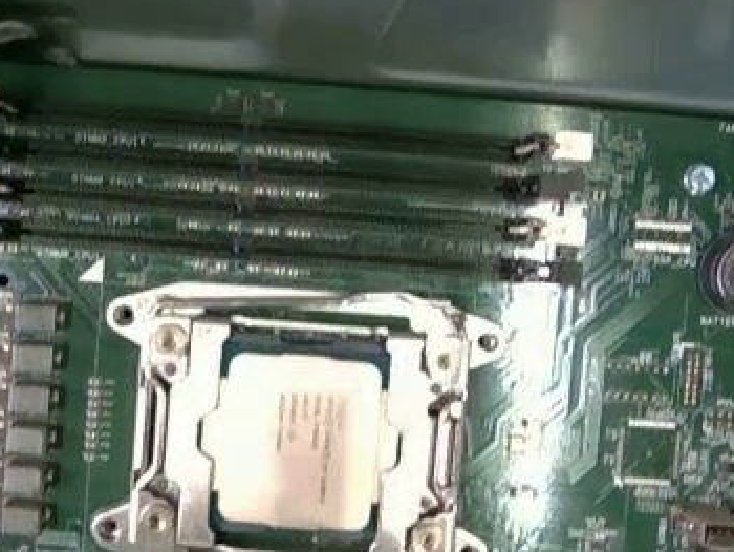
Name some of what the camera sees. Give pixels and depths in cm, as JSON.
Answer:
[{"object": "cpu cover", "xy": [164, 441], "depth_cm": 20.6}]

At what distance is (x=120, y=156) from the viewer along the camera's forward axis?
205 millimetres

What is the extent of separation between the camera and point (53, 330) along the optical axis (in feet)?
0.660

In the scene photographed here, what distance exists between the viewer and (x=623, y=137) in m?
0.227

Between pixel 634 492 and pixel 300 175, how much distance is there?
121mm

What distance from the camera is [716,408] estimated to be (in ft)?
0.758

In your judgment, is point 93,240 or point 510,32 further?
point 93,240

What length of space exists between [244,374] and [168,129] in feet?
0.213

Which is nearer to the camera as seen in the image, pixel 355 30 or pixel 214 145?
pixel 355 30

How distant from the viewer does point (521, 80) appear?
213mm

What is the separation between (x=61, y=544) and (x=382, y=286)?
0.350ft

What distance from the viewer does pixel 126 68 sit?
0.687ft

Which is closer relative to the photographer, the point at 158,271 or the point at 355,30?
the point at 355,30

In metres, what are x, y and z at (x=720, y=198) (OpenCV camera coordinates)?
(0.092, -0.020, 0.231)

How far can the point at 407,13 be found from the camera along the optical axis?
0.167m

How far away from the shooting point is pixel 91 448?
0.207m

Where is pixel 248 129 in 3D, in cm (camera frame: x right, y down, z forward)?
(-3.0, -3.7, 21.1)
